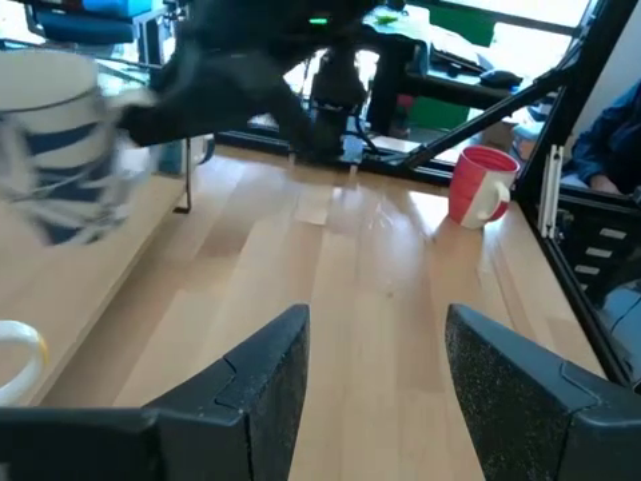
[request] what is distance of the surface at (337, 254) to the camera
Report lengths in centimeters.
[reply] 55.6 cm.
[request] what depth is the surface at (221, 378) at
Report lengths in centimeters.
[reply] It's 6.7 cm away.
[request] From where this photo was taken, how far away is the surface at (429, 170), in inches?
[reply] 30.2 in from the camera.
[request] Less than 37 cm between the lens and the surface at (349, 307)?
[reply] no
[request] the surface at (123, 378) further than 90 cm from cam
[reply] no
